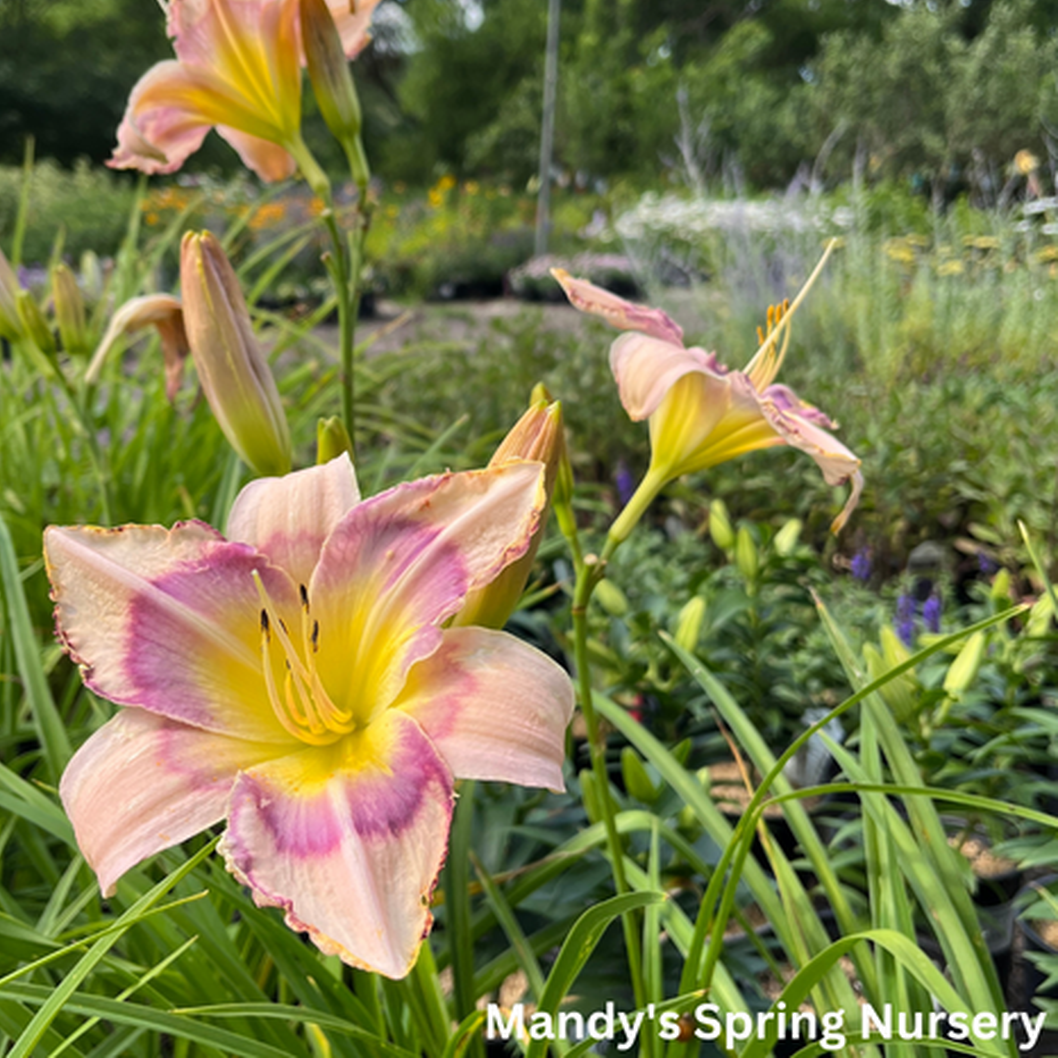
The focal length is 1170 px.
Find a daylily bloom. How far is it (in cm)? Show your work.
Position in the image: (309, 693)
Edge pixels: (69, 766), (532, 648)
Span in the image = √((532 − 69)² + (766 − 648)²) = 478 px
Actual span ≈ 12.4 cm
Distance = focal length × actual span / span in the image = 1170 × 12.4 / 478 = 30.4 cm
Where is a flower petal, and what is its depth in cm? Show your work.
Position in the image: (348, 841)
Edge pixels: (346, 961), (350, 736)
Span in the image = √((350 − 346)² + (961 − 736)²) = 225 px
Actual span ≈ 5.3 cm
Distance = focal length × actual span / span in the image = 1170 × 5.3 / 225 = 27.6 cm
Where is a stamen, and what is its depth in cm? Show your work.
Position in the image: (298, 679)
Edge pixels: (255, 571), (323, 741)
Span in the image = √((323 − 255)² + (741 − 571)²) = 183 px
Actual span ≈ 4.8 cm
Distance = focal length × actual span / span in the image = 1170 × 4.8 / 183 = 30.7 cm
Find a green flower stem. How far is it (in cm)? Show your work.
Position in the image: (602, 766)
Edge pixels: (580, 571), (639, 1006)
Span in the image = √((639 − 580)² + (1006 − 571)²) = 439 px
Actual span ≈ 13.7 cm
Distance = focal length × actual span / span in the image = 1170 × 13.7 / 439 = 36.5 cm
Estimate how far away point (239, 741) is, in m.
0.31
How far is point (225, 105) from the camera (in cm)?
50.4
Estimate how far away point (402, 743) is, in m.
0.29
